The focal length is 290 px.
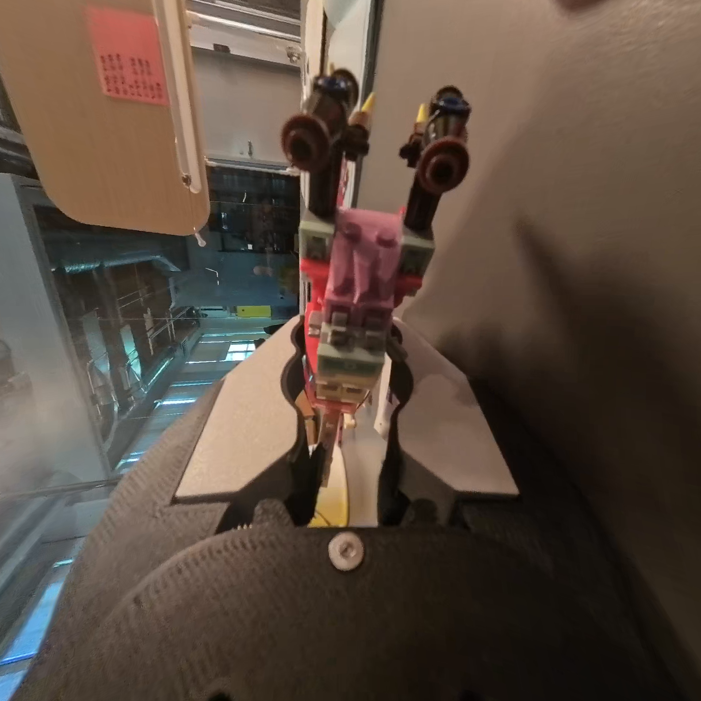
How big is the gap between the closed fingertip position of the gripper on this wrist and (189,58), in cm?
42.3

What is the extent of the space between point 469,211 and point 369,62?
15.6 cm

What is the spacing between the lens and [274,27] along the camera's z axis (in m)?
3.191

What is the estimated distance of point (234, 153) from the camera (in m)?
3.453

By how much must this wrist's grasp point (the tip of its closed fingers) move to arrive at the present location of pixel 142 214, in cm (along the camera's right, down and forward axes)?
(-30.6, -18.6, 28.2)

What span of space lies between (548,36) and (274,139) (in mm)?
4311

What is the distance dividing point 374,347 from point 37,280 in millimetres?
3296

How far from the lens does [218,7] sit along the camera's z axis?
300.3 cm

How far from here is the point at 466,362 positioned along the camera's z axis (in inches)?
4.06

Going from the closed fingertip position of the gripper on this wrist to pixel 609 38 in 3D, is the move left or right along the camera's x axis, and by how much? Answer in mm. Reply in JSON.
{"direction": "right", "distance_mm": 50}

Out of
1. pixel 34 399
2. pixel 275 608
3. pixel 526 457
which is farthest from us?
pixel 34 399

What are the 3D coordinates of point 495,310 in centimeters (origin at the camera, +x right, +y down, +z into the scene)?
(4.4, -1.2, 8.9)

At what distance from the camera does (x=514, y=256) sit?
0.266 ft

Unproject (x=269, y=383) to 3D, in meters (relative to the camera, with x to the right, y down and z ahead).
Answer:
(-0.025, 0.010, 0.092)

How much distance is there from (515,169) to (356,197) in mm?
158

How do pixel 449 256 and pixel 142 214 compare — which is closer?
pixel 449 256

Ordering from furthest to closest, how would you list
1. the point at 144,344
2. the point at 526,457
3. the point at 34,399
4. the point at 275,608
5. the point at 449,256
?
1. the point at 144,344
2. the point at 34,399
3. the point at 449,256
4. the point at 526,457
5. the point at 275,608

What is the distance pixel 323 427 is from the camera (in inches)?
4.81

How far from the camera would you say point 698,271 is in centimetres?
4.7

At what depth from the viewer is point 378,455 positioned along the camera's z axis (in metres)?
0.193

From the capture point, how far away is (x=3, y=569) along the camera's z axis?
87.15 inches

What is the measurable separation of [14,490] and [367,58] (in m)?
4.296

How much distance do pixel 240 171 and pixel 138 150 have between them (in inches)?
161.01

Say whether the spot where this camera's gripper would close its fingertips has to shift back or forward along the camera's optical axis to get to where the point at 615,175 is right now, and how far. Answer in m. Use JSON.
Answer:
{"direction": "back", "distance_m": 0.095}

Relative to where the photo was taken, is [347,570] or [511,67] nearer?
[347,570]

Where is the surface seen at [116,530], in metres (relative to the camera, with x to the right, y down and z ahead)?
(-0.045, 0.034, 0.056)

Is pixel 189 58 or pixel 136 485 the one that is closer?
pixel 136 485
